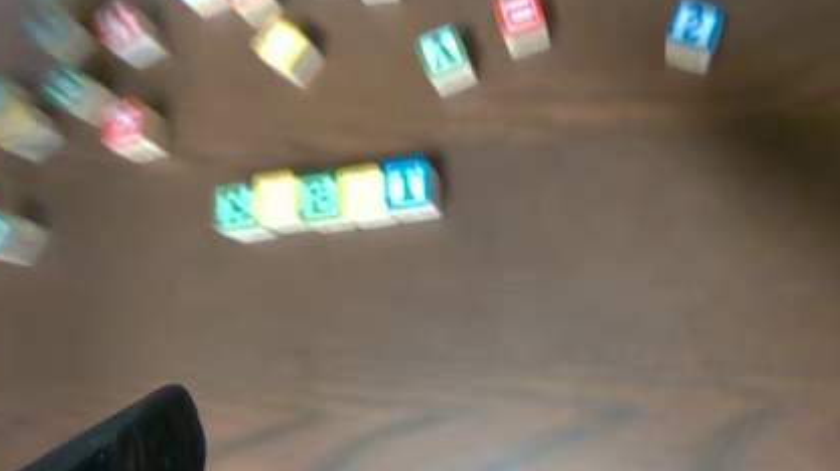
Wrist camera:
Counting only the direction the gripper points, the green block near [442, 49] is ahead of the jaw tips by 38 centimeters.
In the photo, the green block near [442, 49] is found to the left of the gripper.
